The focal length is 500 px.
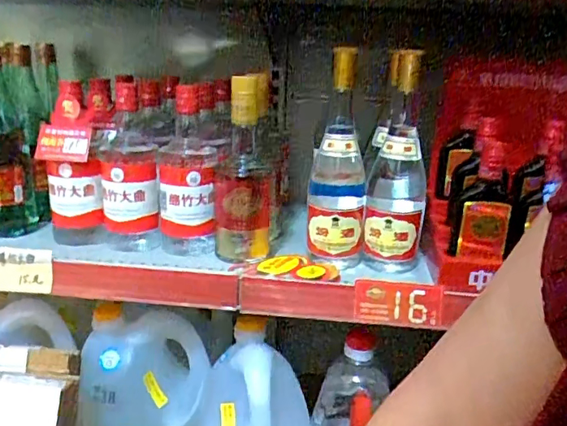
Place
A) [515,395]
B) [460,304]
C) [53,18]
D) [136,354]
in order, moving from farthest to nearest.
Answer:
[53,18], [136,354], [460,304], [515,395]

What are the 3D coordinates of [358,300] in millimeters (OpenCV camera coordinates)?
(86, 100, 572)

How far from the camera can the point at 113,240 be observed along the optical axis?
0.687m

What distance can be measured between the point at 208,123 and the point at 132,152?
0.161 m

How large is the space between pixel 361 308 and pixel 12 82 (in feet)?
1.989

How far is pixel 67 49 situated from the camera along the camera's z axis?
85.9 cm

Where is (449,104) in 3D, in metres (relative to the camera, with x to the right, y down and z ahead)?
(0.208, -0.136, 0.624)

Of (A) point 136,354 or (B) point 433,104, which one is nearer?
(B) point 433,104

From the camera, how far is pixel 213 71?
1276 mm

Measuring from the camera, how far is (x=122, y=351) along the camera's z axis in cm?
69.0

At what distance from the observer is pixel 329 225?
0.630 m

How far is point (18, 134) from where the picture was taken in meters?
0.718

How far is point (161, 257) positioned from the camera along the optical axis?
0.679 m

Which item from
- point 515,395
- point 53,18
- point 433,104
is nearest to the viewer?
point 515,395

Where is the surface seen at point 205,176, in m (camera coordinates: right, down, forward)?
(-0.102, -0.047, 0.650)

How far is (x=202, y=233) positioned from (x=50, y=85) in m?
0.372

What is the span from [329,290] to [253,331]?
16.1cm

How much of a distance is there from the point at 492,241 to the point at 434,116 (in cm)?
17.0

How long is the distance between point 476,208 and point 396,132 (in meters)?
0.133

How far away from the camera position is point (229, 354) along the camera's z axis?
0.679 m

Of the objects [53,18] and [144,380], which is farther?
[53,18]

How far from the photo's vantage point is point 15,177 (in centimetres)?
71.0

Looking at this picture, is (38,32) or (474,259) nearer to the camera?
(474,259)
